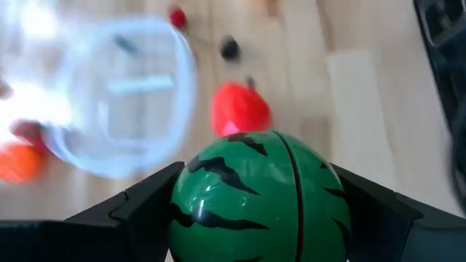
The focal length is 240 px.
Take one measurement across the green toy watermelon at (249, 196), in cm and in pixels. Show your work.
Physical size ≈ 5.4 cm
Edge pixels: (172, 196), (344, 196)
Size in pixels = 344 - 172 = 172 px
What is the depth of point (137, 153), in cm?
28.5
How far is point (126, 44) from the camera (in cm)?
32.4
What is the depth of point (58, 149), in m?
0.30
